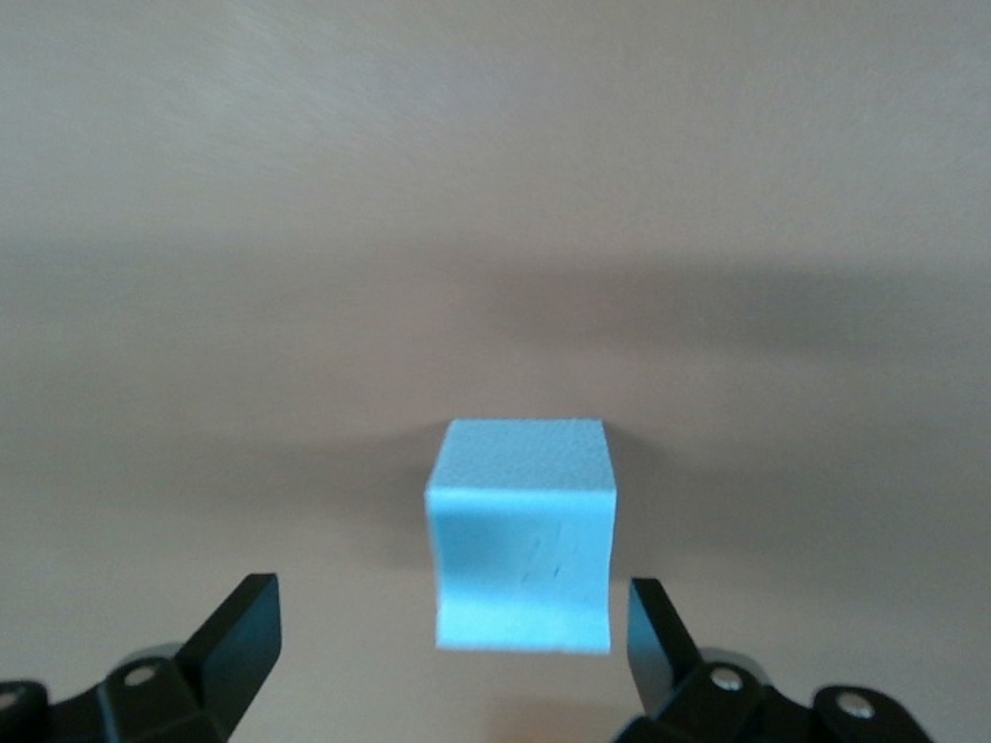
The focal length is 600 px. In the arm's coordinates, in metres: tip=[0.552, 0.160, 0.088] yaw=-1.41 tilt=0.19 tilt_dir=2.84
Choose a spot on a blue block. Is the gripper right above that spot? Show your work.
Blue block: at (521, 491)
Going straight down, the gripper lands at: (471, 537)
Offset right in the picture ≈ 0.016 m
Offset up in the picture ≈ 0.015 m
Picture right, in the arm's axes = (cos(yaw), sin(yaw)) = (cos(-1.41), sin(-1.41)) = (0.160, -0.987)
Picture up, in the arm's axes = (-sin(yaw), cos(yaw)) = (0.987, 0.160)
Move = offset right * picture right + offset up * picture up = 0.016 * (0.160, -0.987) + 0.015 * (0.987, 0.160) = (0.017, -0.013) m
New position = tip + move = (0.552, 0.160) + (0.017, -0.013) = (0.569, 0.147) m
Length of the move = sqrt(0.017^2 + (-0.013)^2) = 0.021 m
Lined up (within 0.02 m)? 0.021 >= 0.02, so no
